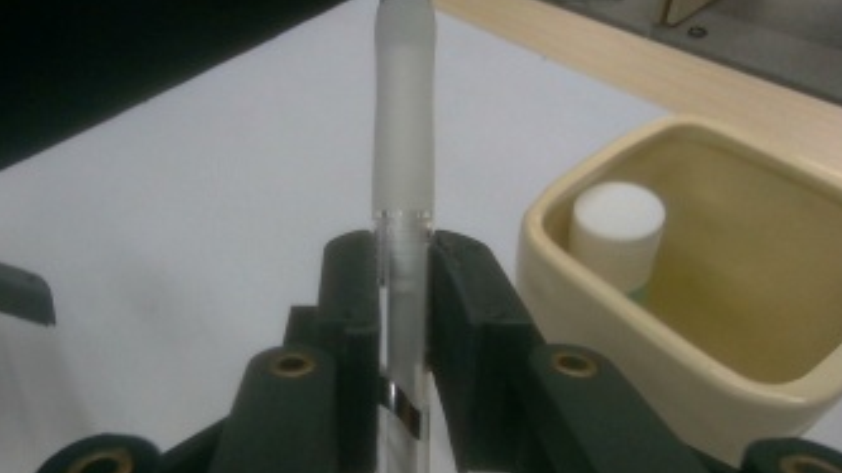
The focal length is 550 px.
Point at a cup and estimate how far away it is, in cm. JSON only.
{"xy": [628, 340], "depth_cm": 13.6}
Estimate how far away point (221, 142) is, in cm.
39.6
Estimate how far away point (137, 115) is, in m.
0.44
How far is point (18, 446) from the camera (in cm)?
25.8
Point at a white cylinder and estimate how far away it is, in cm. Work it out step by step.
Position in the image: (615, 221)
Edges: (572, 222), (657, 246)
Size in the image = √((657 - 572)² + (246 - 222)²) = 88 px
Actual size ≈ 2.5 cm
Distance = focal length · actual size / size in the image = 550 · 2.5 / 88 = 15.6 cm
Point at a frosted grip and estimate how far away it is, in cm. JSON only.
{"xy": [400, 125], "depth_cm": 8.8}
